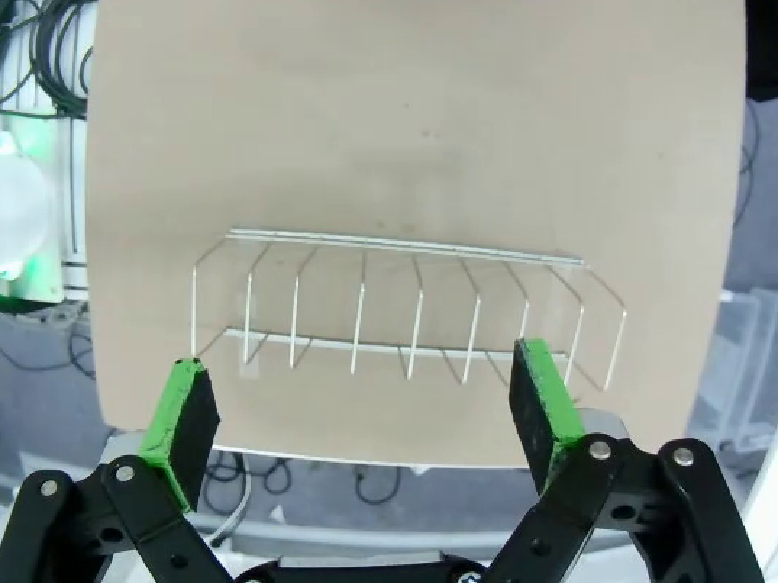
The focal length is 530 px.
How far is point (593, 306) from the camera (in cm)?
43.2
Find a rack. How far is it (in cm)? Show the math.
Pixel: (302, 293)
Opposite edges: (403, 373), (413, 241)
Span in the image = sqrt((413 - 403)^2 + (373 - 241)^2) = 132 px
Actual span: about 11.5 cm
Depth = focal length * actual span / span in the image = 530 * 11.5 / 132 = 46.2 cm
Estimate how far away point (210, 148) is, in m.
0.414
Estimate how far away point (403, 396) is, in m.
0.449
